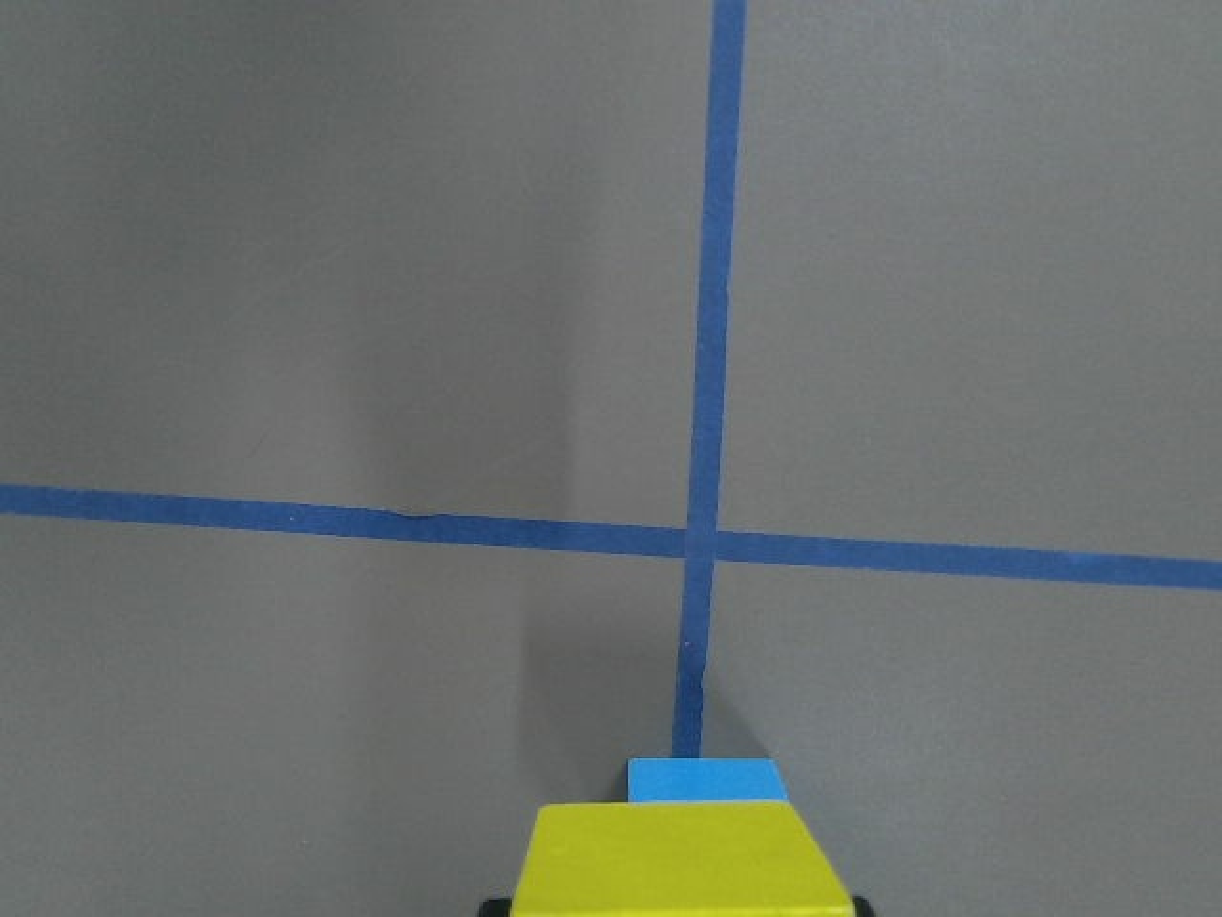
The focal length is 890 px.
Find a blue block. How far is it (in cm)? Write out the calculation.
Position in the image: (705, 778)
Edges: (627, 781), (781, 781)
Apparent size = 781 - 627 = 154 px
Actual size: about 5.0 cm
Depth = focal length * actual size / apparent size = 890 * 5.0 / 154 = 28.9 cm
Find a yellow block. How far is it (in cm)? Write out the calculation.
Position in the image: (676, 864)
Edges: (527, 859), (825, 859)
Apparent size = 825 - 527 = 298 px
Actual size: about 5.1 cm
Depth = focal length * actual size / apparent size = 890 * 5.1 / 298 = 15.2 cm
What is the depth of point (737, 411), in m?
0.291
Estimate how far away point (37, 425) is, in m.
0.296
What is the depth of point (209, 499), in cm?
29.7
